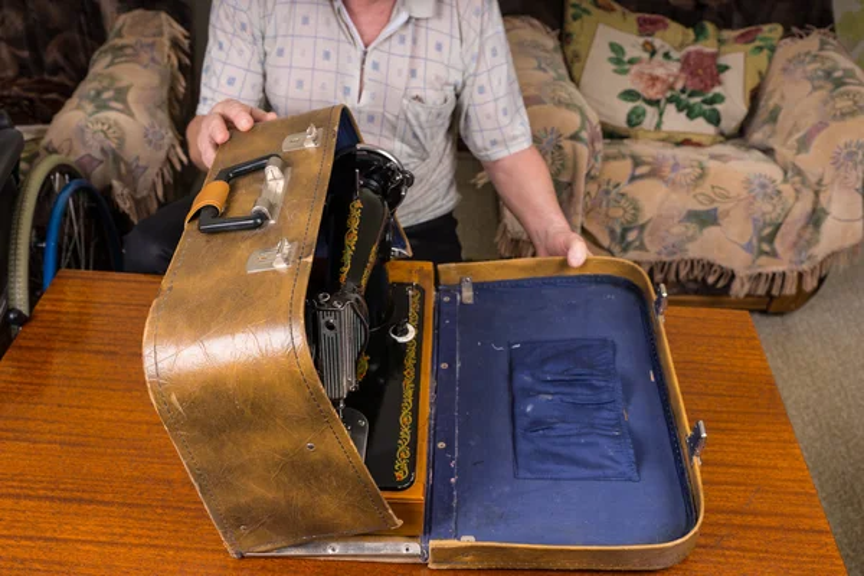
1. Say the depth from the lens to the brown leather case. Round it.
Approximately 44 inches.
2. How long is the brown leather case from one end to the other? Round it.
About 23 inches.
